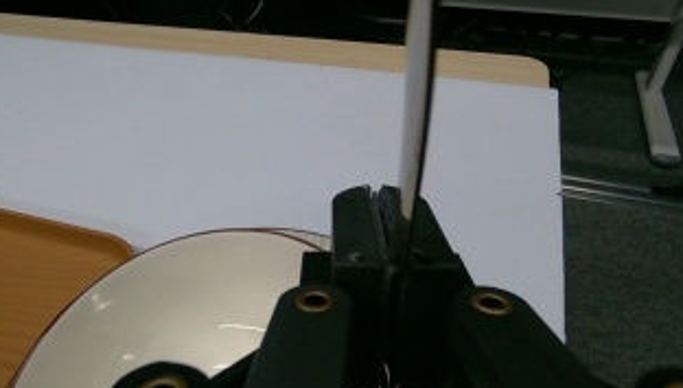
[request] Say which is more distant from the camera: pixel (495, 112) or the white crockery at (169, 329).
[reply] pixel (495, 112)
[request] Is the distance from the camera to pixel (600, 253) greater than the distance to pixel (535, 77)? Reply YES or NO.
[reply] YES
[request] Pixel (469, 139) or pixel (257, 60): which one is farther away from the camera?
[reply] pixel (257, 60)
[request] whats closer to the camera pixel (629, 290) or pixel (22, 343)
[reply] pixel (22, 343)
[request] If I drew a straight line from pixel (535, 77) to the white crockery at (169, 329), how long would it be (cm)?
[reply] ~39.8 cm
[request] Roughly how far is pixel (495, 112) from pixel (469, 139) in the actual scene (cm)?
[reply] ~4.2 cm
